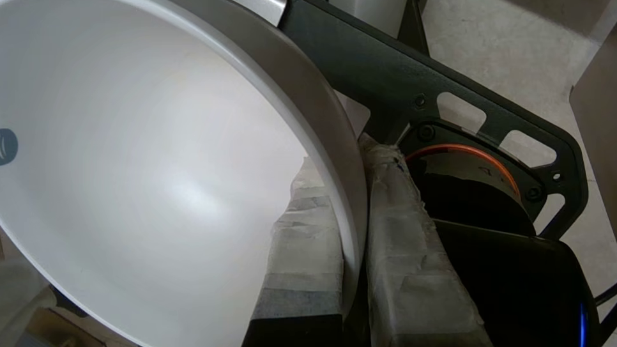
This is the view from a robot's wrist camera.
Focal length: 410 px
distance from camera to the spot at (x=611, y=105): 43.8 cm
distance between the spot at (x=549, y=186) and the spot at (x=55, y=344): 162.4 cm
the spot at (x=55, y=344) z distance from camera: 139.5 cm
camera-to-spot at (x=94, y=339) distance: 149.2 cm
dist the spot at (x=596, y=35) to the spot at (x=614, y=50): 8.9 cm
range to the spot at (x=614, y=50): 48.6 cm
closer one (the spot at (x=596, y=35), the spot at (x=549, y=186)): the spot at (x=549, y=186)
